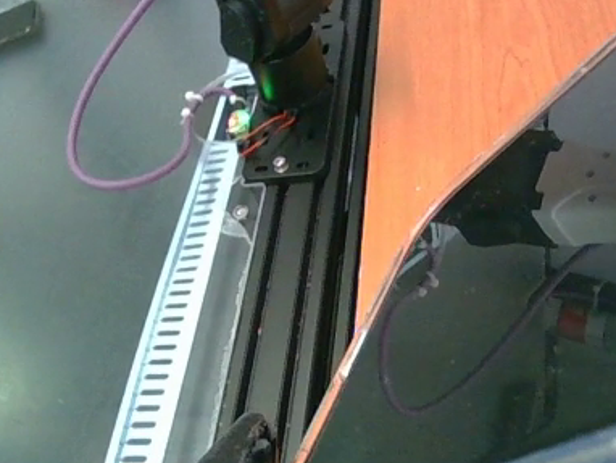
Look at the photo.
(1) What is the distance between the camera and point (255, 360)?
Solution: About 43.1 centimetres from the camera.
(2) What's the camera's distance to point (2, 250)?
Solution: The depth is 56.2 centimetres.
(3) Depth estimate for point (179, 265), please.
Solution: The camera is 49.2 centimetres from point (179, 265).
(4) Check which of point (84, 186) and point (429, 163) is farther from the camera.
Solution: Point (84, 186), it's more distant.
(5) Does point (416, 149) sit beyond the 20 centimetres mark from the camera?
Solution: Yes.
